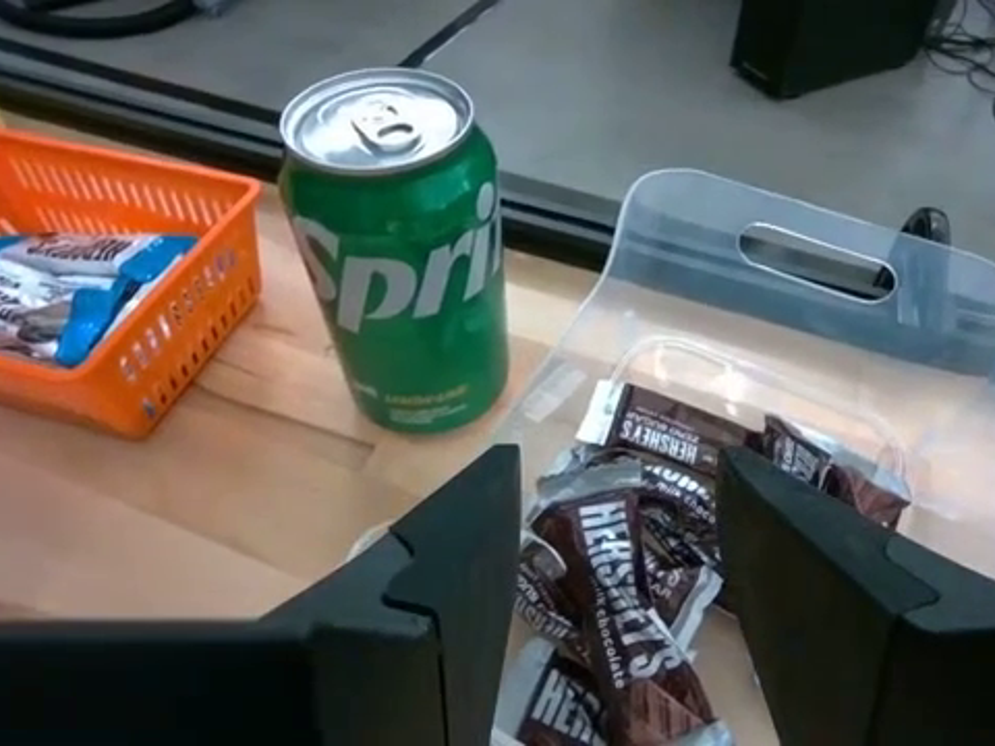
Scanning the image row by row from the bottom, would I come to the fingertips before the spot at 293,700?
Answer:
no
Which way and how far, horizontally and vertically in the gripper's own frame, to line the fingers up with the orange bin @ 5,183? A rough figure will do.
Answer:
274 mm to the left, then 28 mm up
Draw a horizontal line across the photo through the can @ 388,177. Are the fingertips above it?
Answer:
no
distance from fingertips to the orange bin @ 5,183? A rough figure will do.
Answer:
approximately 356 mm
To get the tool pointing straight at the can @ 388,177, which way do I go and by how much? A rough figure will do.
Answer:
59 mm to the left, then 41 mm up
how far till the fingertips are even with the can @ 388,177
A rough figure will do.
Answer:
approximately 90 mm
